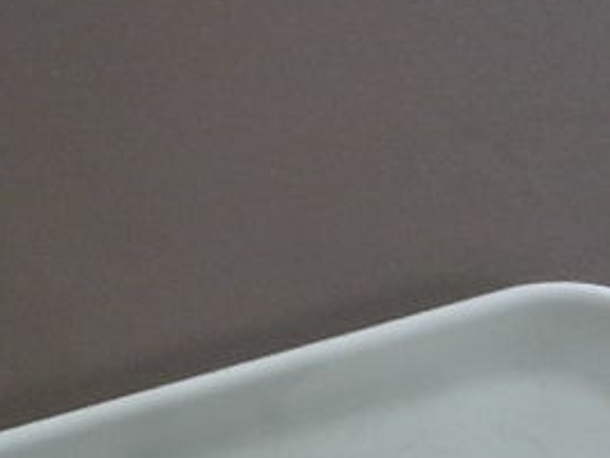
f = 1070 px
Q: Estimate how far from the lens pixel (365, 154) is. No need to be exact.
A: 19 cm
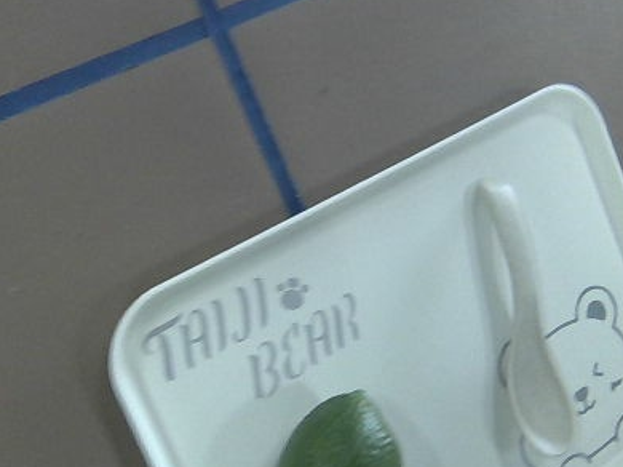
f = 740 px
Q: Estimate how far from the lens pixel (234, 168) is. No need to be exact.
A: 35 cm
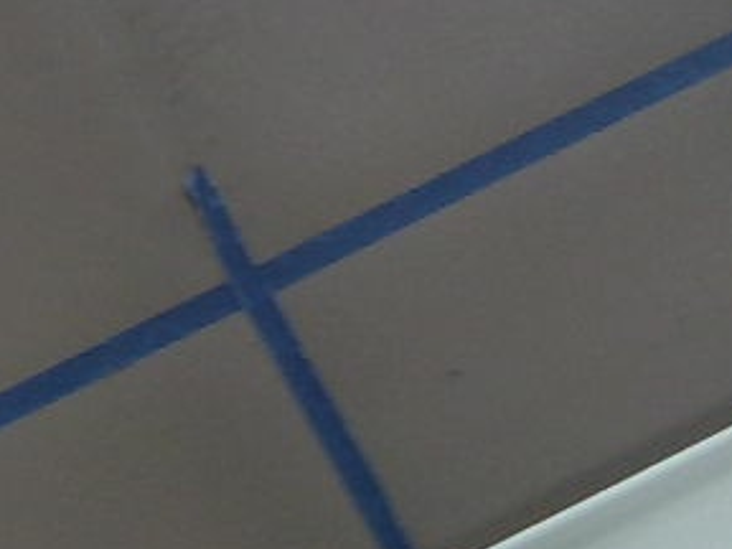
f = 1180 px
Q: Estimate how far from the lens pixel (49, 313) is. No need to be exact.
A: 34 cm
